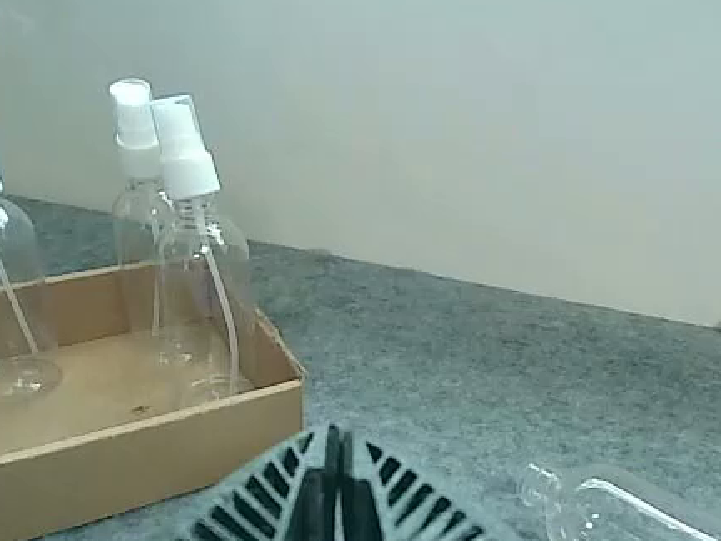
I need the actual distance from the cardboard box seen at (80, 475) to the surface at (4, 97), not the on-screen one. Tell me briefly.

Estimated: 41.8 cm.

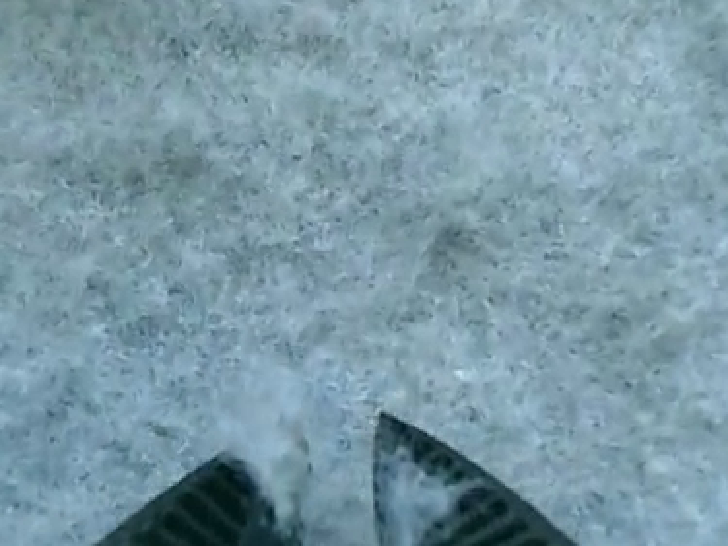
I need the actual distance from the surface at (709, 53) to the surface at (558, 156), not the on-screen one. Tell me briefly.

Estimated: 2.8 cm.

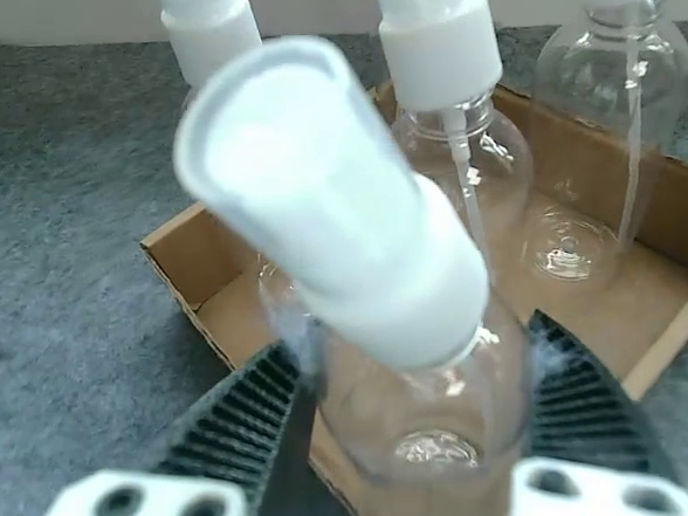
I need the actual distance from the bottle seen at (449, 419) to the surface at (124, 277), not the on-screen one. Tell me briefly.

Estimated: 19.3 cm.

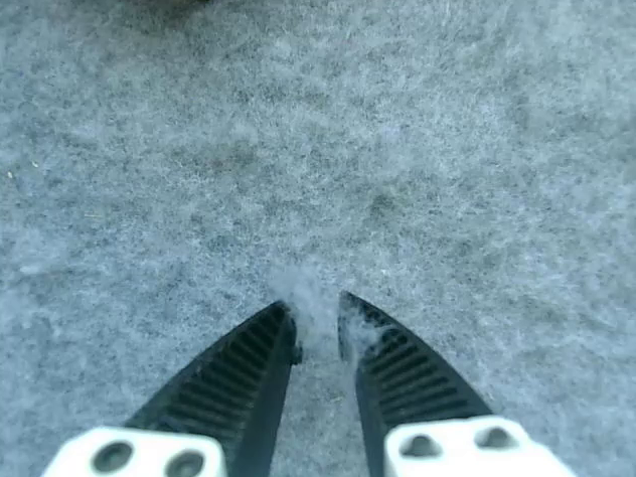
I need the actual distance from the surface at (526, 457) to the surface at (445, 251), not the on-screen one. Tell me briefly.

Estimated: 7.1 cm.

